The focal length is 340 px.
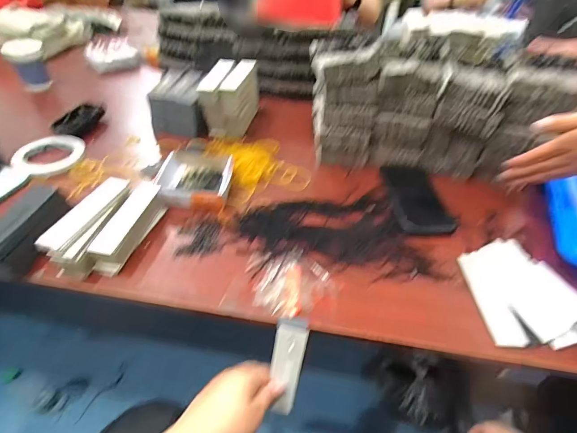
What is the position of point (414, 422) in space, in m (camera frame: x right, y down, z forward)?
(0.348, 0.570, 0.928)

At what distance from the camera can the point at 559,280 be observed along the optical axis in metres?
0.424

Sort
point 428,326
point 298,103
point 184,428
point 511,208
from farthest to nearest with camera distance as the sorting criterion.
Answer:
1. point 298,103
2. point 511,208
3. point 428,326
4. point 184,428

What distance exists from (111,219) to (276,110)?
1.567 ft

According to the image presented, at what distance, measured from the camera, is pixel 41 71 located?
798 millimetres

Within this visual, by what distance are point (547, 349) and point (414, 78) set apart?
0.399 meters

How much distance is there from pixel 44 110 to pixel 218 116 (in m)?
0.455

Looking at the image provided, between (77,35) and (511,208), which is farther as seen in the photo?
(77,35)

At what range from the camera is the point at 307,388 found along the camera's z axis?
101.9cm

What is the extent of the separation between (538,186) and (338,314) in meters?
0.450

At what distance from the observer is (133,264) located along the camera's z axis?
434 mm

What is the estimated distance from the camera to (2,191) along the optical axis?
0.521 m

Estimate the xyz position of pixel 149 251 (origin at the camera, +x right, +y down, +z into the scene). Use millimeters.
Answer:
(-187, 47, 451)

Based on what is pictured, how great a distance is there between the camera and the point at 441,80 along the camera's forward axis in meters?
0.509

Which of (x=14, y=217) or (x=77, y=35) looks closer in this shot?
(x=14, y=217)

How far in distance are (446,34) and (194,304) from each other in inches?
28.59

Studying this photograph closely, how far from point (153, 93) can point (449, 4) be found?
2.021 metres

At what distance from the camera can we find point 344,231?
49.4 cm

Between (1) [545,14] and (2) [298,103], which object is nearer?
(2) [298,103]

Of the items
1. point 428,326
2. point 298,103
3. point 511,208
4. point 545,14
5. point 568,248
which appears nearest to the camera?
point 428,326

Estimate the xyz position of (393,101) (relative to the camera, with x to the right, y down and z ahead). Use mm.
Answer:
(170, -186, 543)

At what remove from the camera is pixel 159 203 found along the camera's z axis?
49.2cm

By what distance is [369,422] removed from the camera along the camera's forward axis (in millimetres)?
1001
